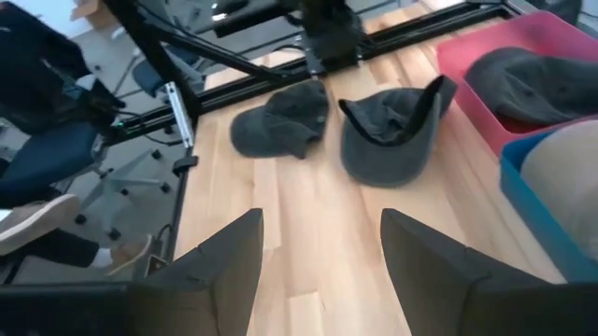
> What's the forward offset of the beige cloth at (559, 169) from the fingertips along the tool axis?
9.2 in.
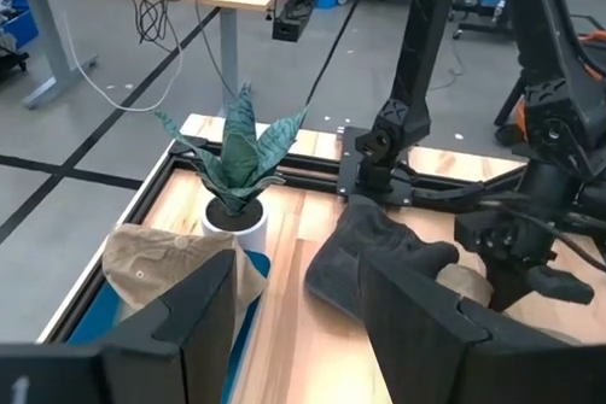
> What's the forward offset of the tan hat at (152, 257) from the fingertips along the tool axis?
12.0 in.
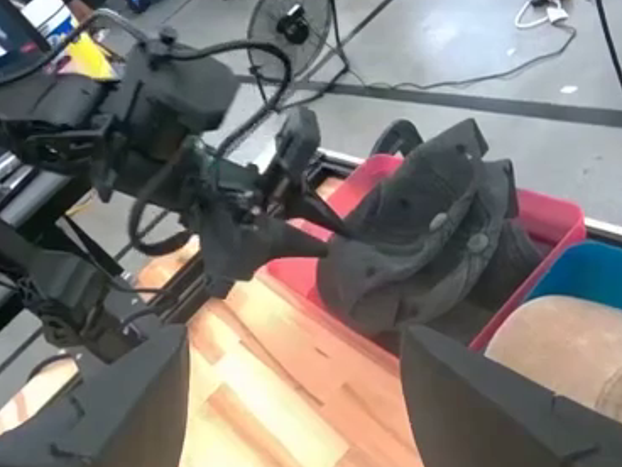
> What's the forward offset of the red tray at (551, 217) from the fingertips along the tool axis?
12.8 in.
